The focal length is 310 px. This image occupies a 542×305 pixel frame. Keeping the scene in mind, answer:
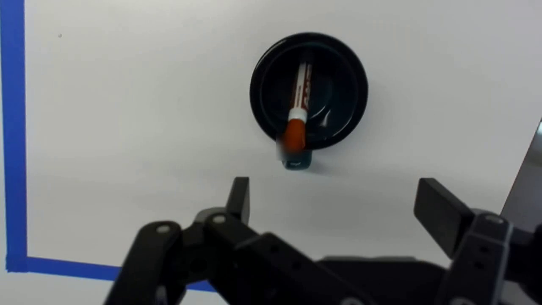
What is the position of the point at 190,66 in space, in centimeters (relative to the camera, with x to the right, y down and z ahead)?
(-9.0, -9.5, 34.1)

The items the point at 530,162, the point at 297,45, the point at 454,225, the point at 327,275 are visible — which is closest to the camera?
the point at 327,275

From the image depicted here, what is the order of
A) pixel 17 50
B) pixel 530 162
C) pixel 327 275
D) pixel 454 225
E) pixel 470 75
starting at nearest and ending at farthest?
pixel 327 275, pixel 454 225, pixel 17 50, pixel 470 75, pixel 530 162

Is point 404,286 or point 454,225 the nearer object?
point 404,286

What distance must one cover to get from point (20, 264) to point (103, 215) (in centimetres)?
13.1

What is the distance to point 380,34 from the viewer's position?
345 mm

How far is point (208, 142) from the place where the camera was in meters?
0.368

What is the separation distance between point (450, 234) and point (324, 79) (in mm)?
242

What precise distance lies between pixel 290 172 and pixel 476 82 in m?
0.245

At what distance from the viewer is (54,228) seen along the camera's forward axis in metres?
0.388

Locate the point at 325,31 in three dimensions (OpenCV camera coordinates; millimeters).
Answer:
(58, -133, 340)

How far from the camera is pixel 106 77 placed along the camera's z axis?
33.9 centimetres

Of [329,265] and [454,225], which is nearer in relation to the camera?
[329,265]

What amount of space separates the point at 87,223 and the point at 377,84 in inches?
15.39

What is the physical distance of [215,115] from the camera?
0.359 m

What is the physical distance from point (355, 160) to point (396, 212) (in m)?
0.096

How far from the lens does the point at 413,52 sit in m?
0.353

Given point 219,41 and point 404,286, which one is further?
point 219,41

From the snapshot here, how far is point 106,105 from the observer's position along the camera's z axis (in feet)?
1.141

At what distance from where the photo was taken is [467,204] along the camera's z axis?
418mm

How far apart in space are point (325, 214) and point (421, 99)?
184mm

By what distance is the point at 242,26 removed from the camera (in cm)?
33.3

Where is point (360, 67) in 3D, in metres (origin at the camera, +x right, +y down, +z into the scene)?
(0.075, -0.074, 0.264)
